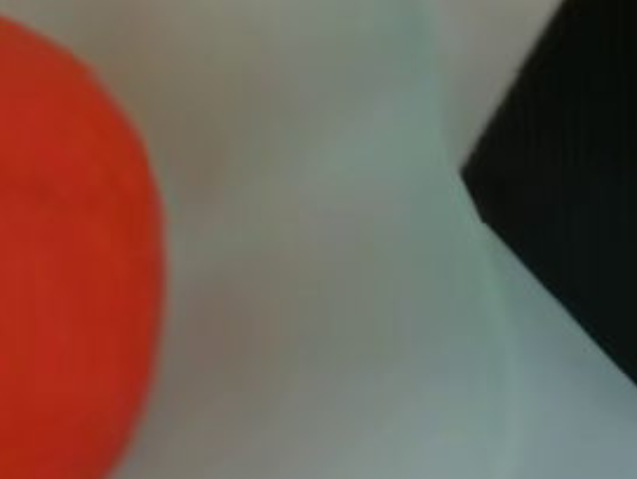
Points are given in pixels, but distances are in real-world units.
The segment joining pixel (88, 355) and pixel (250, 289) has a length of 63 millimeters.
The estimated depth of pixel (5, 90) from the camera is 194 millimeters.
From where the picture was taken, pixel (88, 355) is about 190 millimeters away.
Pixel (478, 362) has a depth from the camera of 251 millimeters.
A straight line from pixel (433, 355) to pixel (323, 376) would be 20 millimeters long.
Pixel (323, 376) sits 246 millimeters from the camera.
